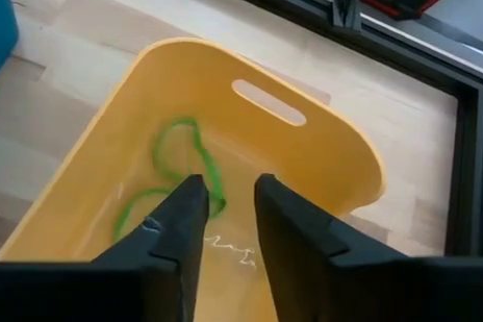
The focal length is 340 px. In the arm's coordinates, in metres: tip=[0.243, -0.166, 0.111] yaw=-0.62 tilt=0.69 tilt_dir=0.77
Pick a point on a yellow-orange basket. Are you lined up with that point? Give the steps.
Yellow-orange basket: pixel (329, 147)
Going straight down, the gripper lands at: (191, 219)
Offset right in the image ≈ 0.070 m
Offset up in the image ≈ 0.035 m
Image right, in the arm's axes = (cos(yaw), sin(yaw)) = (cos(-0.62), sin(-0.62)) = (0.814, -0.581)
Image up, in the arm's axes = (-sin(yaw), cos(yaw)) = (0.581, 0.814)
Move = offset right × image right + offset up × image up = 0.070 × (0.814, -0.581) + 0.035 × (0.581, 0.814) = (0.077, -0.012) m
Goal = tip + move = (0.243, -0.166) + (0.077, -0.012) = (0.320, -0.178) m
Length of the move = √(0.077² + (-0.012)²) = 0.078 m
Lined up (within 0.02 m)? 0.078 ≥ 0.02, so no
